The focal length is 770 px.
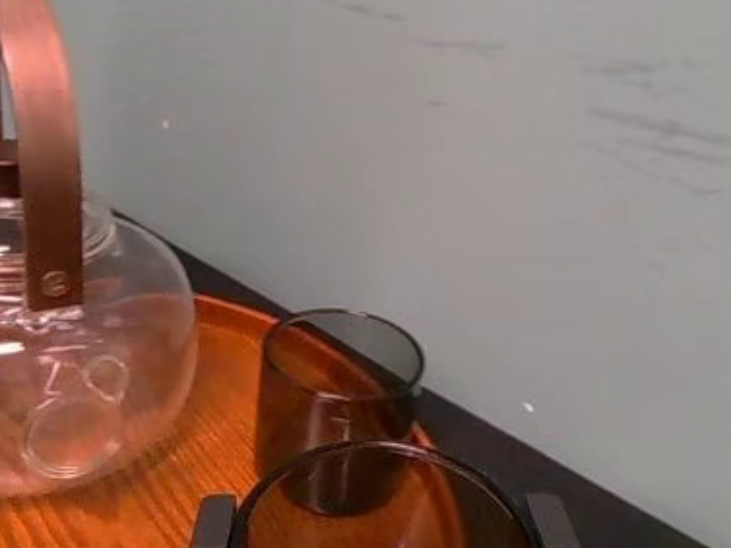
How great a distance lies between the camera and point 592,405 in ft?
1.164

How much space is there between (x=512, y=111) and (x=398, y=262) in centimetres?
10.5

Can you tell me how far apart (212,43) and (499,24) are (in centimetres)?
20.0

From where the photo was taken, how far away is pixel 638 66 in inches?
12.03

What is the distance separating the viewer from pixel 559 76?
328mm

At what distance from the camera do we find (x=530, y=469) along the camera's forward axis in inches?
13.99

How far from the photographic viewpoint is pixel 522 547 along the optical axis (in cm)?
17.1

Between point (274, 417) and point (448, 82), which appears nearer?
point (274, 417)

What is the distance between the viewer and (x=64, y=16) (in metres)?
0.562

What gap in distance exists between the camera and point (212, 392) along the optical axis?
37.1cm

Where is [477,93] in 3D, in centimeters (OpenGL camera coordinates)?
(5.2, 8.3, -35.6)

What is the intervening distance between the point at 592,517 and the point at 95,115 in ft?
1.458

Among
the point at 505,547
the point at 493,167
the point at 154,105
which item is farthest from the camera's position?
the point at 154,105

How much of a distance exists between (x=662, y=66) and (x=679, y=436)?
6.14 inches

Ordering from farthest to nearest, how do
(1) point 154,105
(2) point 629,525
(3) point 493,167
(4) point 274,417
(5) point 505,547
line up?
(1) point 154,105
(3) point 493,167
(2) point 629,525
(4) point 274,417
(5) point 505,547

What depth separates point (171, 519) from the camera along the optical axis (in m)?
0.293

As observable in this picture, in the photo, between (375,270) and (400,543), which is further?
(375,270)

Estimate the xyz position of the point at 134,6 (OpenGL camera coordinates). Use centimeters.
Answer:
(-15.3, 17.8, -50.6)

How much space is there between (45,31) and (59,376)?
117 millimetres

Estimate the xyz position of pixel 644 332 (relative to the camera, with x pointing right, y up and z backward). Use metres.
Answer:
(0.120, -0.025, -0.330)

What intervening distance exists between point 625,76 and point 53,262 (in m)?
0.229

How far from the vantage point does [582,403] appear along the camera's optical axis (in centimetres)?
35.8

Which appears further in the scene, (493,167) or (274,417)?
(493,167)
